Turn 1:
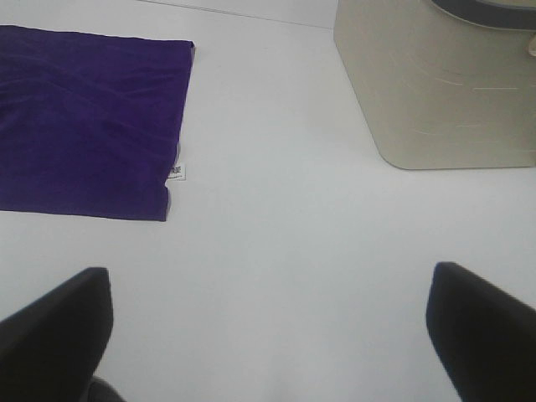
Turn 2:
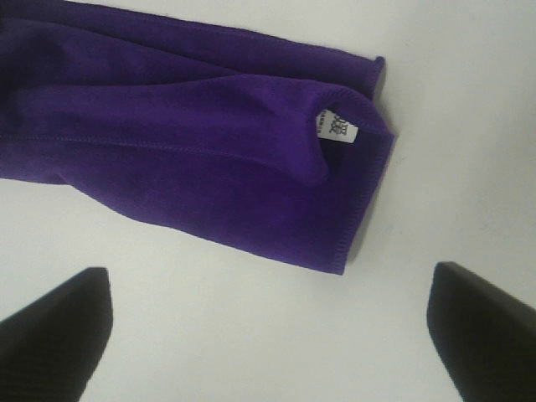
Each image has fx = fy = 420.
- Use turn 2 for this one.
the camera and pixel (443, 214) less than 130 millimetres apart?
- No
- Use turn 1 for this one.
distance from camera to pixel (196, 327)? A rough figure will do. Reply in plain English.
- Approximately 356 millimetres.
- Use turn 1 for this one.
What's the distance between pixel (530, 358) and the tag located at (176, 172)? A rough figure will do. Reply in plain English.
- Somewhere around 408 millimetres.
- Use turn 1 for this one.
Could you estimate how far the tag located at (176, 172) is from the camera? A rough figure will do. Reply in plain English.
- Its depth is about 455 millimetres.
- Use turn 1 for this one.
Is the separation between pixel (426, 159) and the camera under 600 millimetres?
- Yes
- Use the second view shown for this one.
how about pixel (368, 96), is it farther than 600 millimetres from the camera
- No
